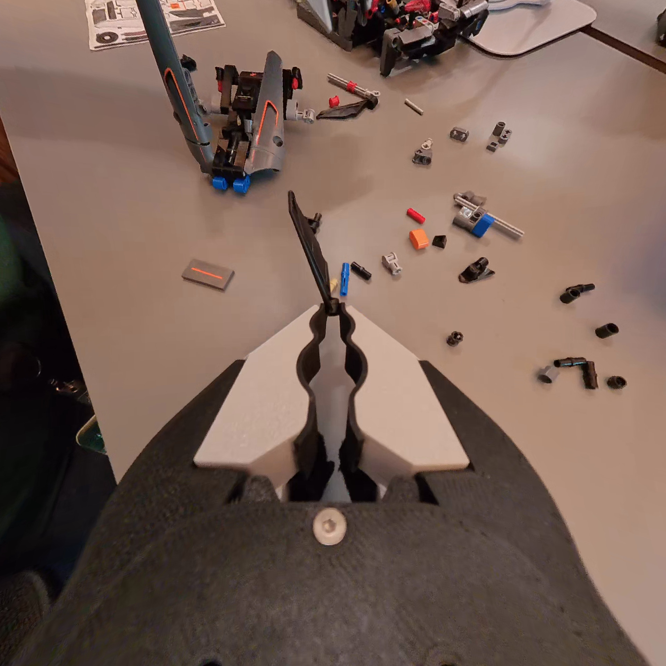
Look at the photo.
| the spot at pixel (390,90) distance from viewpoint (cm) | 27.8 |
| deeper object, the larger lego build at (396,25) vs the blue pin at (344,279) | larger lego build |
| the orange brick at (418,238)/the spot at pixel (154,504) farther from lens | orange brick at (418,238) |
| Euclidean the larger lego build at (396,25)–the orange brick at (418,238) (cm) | 24.7 |
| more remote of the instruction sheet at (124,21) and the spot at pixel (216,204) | instruction sheet at (124,21) |
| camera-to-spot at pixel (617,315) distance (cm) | 18.1 |
